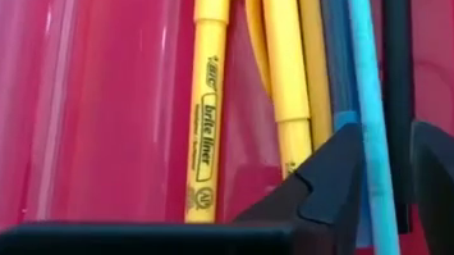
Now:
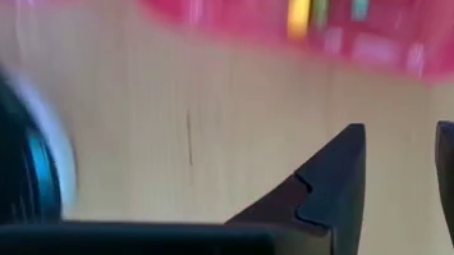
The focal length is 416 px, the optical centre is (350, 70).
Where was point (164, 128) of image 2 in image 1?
out of view
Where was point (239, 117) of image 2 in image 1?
out of view
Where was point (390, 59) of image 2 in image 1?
out of view
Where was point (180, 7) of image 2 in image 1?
out of view
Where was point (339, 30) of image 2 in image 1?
out of view
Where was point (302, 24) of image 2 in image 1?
out of view
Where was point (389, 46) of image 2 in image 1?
out of view
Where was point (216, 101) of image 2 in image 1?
out of view
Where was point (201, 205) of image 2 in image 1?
out of view
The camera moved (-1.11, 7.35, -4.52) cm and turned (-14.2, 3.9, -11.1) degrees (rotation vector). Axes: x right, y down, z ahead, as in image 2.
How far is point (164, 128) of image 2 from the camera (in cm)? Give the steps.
Match in image 1: out of view, so can't triangulate
Estimated depth ≈ 18.4 cm
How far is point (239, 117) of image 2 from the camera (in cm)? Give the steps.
Match in image 1: out of view, so can't triangulate
Estimated depth ≈ 18.7 cm
